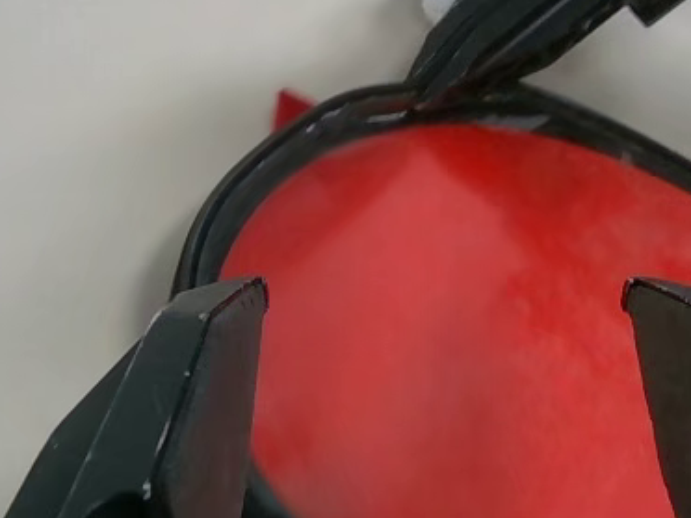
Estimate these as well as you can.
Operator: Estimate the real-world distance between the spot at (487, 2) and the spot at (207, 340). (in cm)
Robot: 16.3 centimeters
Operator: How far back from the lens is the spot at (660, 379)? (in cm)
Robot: 9.2 centimeters
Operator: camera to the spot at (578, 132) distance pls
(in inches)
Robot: 9.2 inches
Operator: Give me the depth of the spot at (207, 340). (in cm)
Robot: 7.7 centimeters
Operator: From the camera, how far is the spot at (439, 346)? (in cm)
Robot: 18.7 centimeters
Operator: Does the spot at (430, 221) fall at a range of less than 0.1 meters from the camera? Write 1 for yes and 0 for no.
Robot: 0
